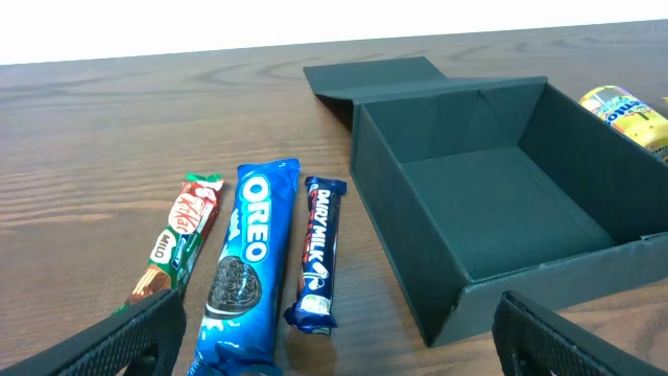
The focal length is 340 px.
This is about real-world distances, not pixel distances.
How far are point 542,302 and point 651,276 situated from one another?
0.316 ft

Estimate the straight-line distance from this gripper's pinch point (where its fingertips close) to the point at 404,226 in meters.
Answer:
0.14

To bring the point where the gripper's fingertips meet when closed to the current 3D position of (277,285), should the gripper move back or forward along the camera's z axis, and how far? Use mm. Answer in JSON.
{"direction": "forward", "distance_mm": 126}

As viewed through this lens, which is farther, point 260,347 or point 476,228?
point 476,228

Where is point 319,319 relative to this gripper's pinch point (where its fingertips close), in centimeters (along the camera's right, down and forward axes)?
(-0.9, 4.7, 11.3)

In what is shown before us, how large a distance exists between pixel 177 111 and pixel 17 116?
18.6 cm

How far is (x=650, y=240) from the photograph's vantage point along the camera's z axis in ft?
0.62

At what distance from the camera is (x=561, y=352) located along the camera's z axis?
68mm

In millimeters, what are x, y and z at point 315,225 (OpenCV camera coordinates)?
(-16, 28, 258)

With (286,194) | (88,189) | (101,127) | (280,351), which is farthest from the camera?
(101,127)

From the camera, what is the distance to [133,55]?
52.8 centimetres

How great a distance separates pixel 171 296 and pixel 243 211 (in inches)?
6.53

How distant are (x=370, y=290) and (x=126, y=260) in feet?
0.62

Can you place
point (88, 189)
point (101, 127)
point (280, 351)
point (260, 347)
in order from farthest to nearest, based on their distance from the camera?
point (101, 127)
point (88, 189)
point (280, 351)
point (260, 347)

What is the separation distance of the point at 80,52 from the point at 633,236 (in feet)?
2.35

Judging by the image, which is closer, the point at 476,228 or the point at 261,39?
the point at 476,228

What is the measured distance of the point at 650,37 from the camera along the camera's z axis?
639 millimetres

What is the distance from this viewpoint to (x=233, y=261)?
0.22m

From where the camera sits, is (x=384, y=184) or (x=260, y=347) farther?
(x=384, y=184)

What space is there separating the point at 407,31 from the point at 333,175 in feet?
1.34

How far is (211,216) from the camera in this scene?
285mm

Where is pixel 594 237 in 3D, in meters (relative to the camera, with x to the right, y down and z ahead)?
(0.222, 0.043, 0.289)

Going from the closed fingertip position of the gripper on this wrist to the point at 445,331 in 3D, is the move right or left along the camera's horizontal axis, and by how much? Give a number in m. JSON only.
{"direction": "right", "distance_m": 0.067}

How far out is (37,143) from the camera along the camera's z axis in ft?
1.20

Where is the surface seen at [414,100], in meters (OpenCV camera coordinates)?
(0.070, -0.078, 0.302)

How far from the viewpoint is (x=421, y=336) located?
8.96 inches

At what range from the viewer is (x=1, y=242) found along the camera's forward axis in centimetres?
27.2
